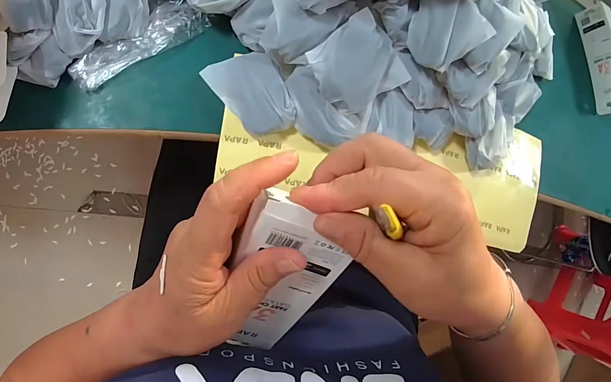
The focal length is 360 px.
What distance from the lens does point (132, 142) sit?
3.178 feet

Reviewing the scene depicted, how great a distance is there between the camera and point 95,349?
20.4 cm

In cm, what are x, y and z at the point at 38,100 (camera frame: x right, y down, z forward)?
(-23.9, -9.7, 26.5)

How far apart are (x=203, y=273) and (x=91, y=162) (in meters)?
0.984

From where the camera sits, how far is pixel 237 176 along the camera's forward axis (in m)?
0.170

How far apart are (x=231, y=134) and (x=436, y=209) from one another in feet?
0.599

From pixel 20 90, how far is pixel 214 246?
0.271 meters

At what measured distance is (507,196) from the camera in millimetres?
325

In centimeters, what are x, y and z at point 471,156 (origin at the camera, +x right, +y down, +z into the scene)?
(14.8, -3.4, 29.8)

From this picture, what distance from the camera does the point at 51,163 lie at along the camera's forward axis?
3.067 feet

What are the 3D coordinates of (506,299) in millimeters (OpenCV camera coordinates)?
(126, 58, 190)

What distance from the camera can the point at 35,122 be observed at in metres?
0.271

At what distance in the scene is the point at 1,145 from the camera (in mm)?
919

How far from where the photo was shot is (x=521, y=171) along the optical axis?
0.326 meters

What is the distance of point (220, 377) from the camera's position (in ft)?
0.611
